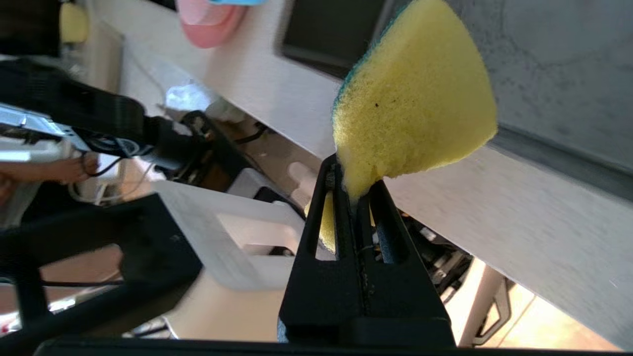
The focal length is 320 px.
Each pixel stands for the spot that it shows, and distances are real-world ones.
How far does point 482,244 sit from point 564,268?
6.4 cm

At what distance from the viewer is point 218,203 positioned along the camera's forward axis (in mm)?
336

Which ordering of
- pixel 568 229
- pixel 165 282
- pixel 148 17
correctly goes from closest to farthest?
pixel 165 282 → pixel 568 229 → pixel 148 17

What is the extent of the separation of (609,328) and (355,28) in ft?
1.745

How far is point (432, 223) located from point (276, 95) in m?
0.281

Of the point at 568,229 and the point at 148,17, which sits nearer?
the point at 568,229

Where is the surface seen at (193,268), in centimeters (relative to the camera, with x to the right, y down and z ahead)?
(-8.8, 6.5, 22.6)

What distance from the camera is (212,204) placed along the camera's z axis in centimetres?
32.4

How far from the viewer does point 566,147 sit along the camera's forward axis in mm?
418

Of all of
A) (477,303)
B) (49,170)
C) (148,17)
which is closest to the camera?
(148,17)

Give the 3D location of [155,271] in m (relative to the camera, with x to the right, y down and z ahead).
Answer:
(-0.114, 0.066, 0.222)

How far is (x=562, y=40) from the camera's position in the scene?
0.418 meters

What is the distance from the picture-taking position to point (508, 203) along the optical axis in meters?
0.284

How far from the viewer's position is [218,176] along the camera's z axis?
0.581 meters

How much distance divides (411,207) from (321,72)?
0.682ft

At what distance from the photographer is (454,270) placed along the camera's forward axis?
101.2 cm

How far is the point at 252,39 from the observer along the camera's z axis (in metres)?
0.494

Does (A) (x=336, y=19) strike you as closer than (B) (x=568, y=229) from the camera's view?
No

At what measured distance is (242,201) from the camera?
0.386m

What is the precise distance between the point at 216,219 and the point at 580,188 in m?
0.313

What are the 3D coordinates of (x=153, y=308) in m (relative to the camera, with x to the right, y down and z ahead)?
(-0.111, 0.089, 0.213)

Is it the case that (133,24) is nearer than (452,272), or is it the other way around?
(133,24)

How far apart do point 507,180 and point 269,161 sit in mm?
1557
